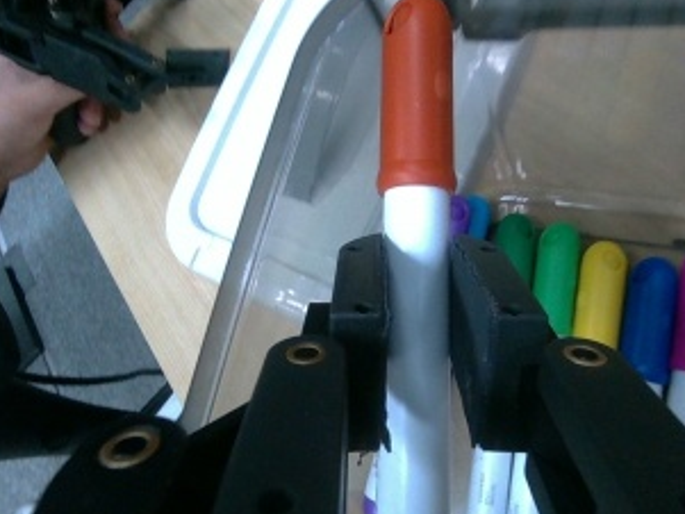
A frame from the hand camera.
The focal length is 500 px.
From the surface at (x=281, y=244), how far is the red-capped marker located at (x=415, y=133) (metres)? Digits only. 0.181
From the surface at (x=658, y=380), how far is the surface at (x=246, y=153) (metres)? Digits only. 0.240
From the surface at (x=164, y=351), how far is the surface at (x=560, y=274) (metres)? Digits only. 0.223
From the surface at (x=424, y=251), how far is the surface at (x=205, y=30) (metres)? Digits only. 0.322
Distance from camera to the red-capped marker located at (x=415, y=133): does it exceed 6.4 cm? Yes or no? yes
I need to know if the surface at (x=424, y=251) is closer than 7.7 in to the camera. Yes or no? yes
